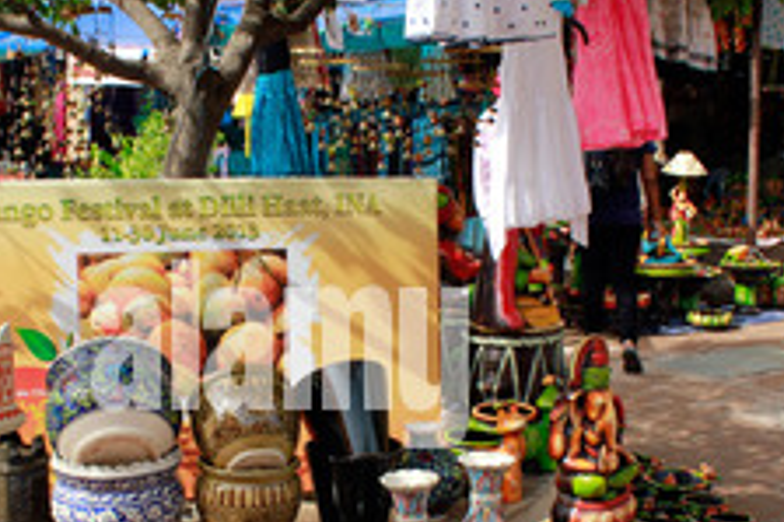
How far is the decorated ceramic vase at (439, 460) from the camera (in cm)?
510.5
